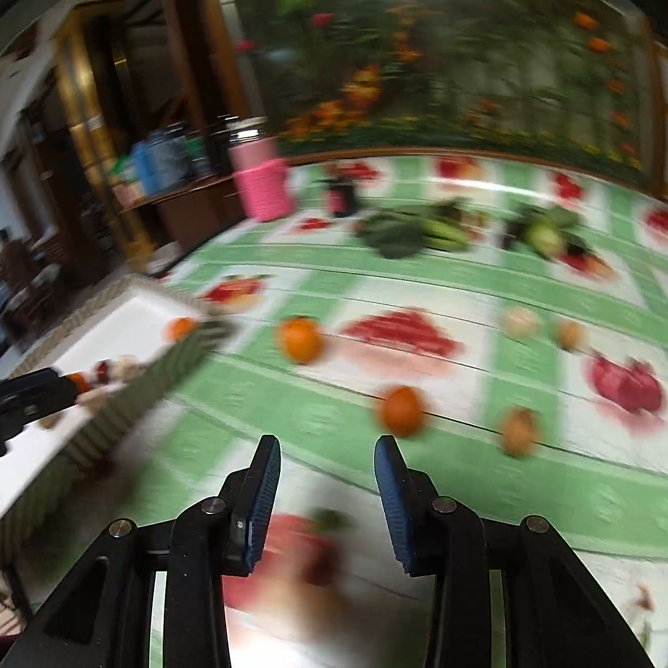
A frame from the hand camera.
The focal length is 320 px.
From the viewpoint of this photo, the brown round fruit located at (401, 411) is 0.17 m away.
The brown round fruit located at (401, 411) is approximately 0.03 m in width.
